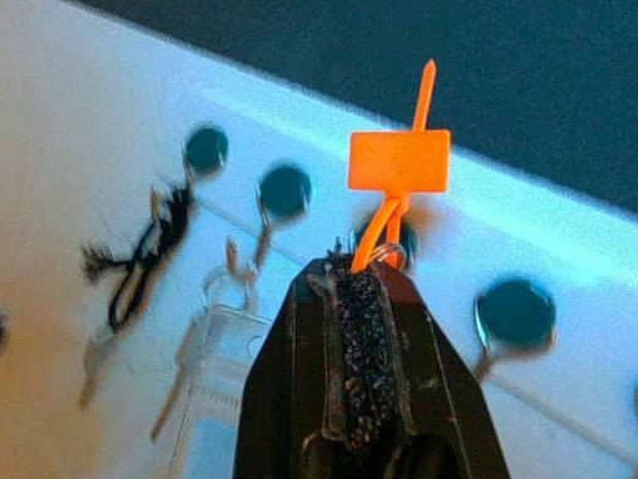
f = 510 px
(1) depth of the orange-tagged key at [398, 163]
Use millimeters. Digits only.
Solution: 106
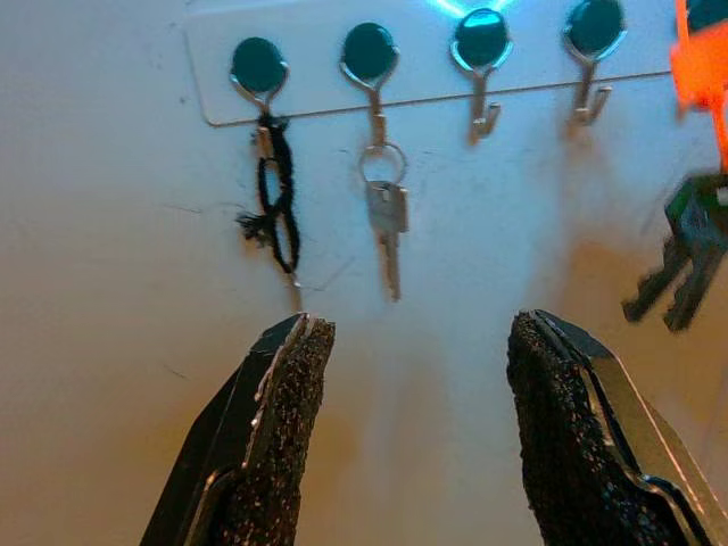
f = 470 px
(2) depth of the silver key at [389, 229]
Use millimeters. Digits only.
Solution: 177
